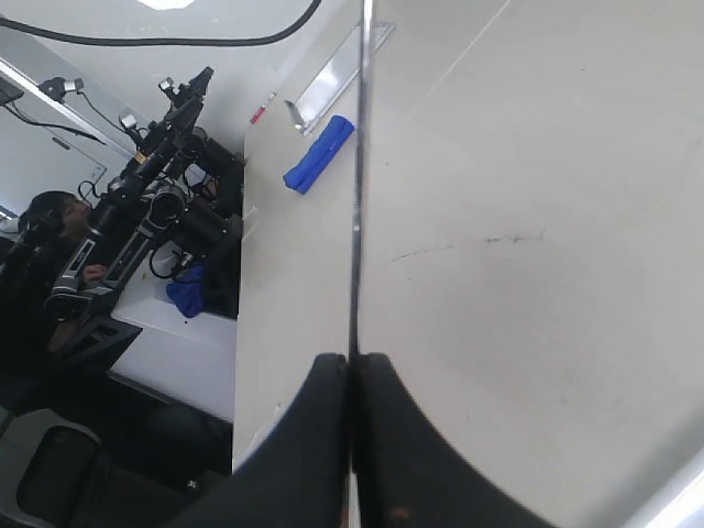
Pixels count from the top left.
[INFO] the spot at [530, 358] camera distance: 12.9 in.
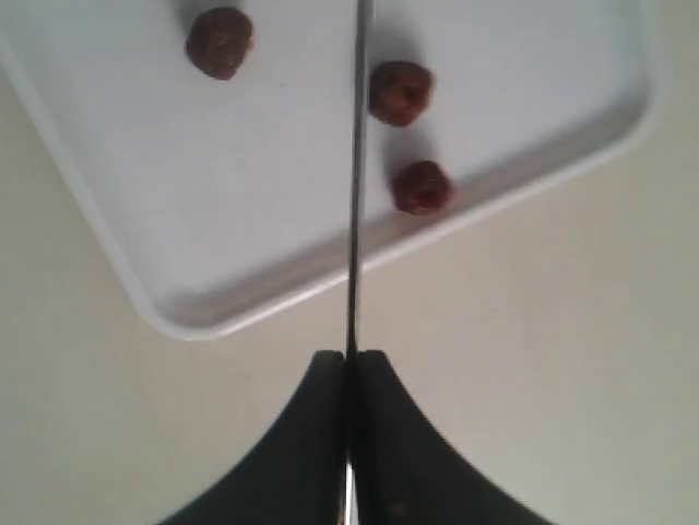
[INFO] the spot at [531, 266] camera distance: 11.0 in.
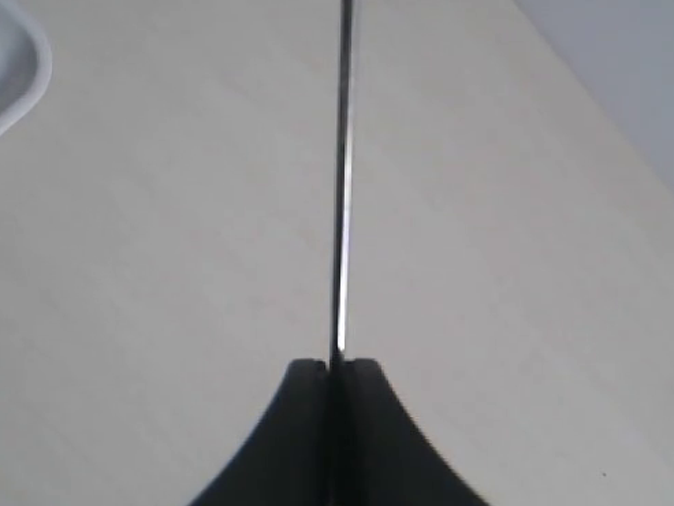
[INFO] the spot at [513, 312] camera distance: 16.3 in.
